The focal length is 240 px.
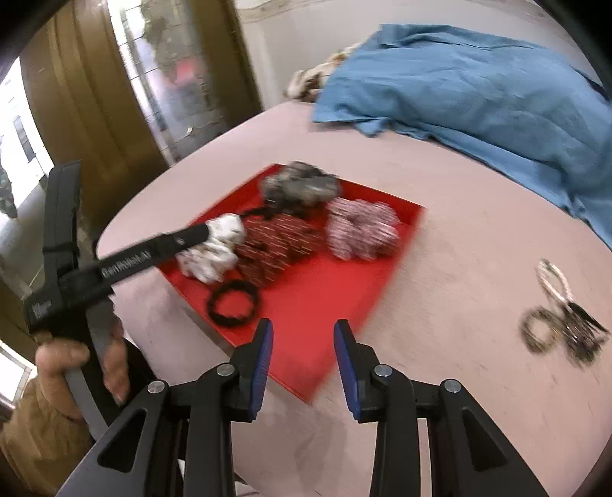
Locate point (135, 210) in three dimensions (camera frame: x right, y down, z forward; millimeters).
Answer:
(-395, -125, 444)

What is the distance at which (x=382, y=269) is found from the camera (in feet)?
0.754

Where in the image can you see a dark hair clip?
(574, 329)

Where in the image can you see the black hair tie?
(233, 298)

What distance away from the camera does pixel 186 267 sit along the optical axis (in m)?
0.233

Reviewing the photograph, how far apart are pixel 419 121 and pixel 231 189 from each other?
458mm

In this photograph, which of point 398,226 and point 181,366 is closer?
point 181,366

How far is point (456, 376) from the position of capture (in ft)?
0.495

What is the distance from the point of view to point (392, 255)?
0.779 ft

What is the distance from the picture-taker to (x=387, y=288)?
0.220 m

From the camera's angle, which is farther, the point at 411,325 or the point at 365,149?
the point at 365,149

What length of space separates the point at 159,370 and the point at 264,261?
0.542 feet

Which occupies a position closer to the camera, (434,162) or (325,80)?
(434,162)

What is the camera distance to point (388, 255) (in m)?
0.239

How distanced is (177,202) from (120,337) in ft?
1.096

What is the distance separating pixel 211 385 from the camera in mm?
65

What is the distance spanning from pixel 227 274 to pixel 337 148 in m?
0.341

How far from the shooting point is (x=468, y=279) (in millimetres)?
208

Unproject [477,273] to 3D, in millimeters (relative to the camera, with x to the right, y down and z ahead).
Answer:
(197, 11, 211)
